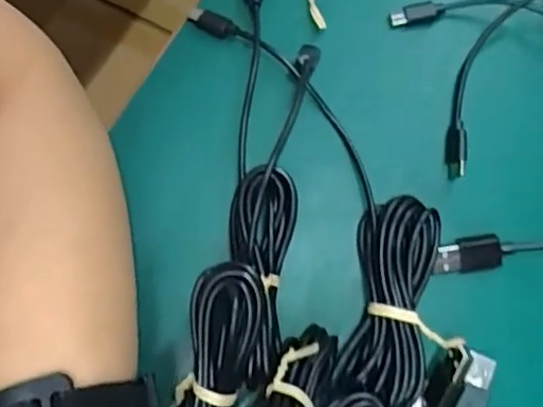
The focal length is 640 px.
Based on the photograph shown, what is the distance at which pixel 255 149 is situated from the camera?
0.32 meters

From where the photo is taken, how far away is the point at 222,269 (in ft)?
0.85

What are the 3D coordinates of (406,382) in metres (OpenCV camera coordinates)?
(0.054, 0.071, 0.273)

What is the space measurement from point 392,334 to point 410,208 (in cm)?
5.4

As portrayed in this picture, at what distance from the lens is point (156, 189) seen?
31.9 centimetres

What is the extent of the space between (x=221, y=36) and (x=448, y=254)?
0.15 m

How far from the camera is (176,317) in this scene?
30.4 centimetres

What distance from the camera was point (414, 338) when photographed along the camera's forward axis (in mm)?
277

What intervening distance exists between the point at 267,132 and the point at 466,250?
0.352 feet

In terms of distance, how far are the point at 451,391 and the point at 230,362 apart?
3.47 inches

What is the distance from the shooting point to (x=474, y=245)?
28.9 centimetres

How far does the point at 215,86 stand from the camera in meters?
0.32

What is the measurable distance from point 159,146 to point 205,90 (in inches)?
1.44

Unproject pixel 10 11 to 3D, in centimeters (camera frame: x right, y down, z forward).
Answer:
(-10.9, -8.1, 25.7)

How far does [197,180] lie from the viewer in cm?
32.0

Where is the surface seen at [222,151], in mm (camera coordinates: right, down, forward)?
(-25, -27, 321)

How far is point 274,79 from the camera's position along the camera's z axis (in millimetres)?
314
